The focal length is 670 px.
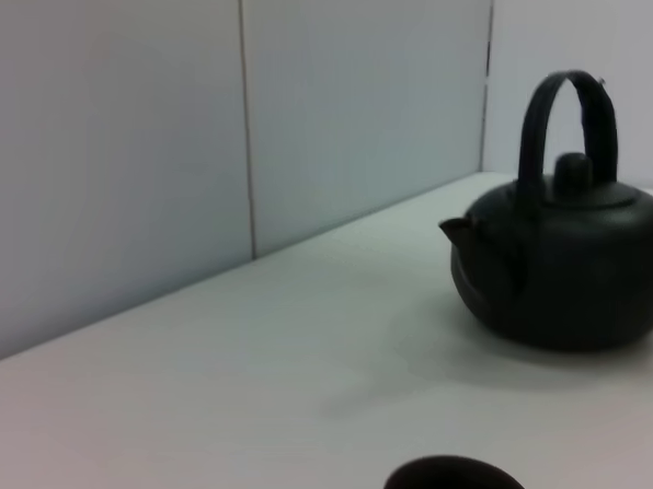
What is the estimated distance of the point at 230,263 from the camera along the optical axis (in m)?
0.537

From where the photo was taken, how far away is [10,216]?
1.291 feet

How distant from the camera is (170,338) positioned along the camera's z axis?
41.8 centimetres

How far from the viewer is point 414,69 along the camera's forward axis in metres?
0.684

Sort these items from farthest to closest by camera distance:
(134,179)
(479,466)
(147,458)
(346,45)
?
(346,45), (134,179), (147,458), (479,466)

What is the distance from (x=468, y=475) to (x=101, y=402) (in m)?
0.198

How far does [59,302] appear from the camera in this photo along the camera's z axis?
0.429m

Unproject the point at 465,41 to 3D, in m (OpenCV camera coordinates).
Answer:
(0.153, -0.226, 0.751)

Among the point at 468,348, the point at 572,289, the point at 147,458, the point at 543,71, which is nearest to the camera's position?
the point at 147,458

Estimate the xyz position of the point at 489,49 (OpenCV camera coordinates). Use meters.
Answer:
(0.192, -0.230, 0.801)

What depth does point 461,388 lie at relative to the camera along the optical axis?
1.155 feet

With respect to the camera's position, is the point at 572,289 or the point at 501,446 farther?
the point at 572,289

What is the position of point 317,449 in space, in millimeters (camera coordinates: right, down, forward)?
(-4, 94, 305)

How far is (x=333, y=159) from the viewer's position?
0.611 metres

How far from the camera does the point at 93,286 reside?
1.459 ft

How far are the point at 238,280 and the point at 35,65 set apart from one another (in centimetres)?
20.7

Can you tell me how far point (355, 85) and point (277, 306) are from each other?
0.819 ft

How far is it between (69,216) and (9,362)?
0.314ft

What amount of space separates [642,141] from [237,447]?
607 mm

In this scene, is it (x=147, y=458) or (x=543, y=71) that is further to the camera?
(x=543, y=71)

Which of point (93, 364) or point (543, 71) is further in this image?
point (543, 71)

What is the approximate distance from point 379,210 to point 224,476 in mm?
435

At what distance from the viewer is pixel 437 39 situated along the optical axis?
27.83 inches
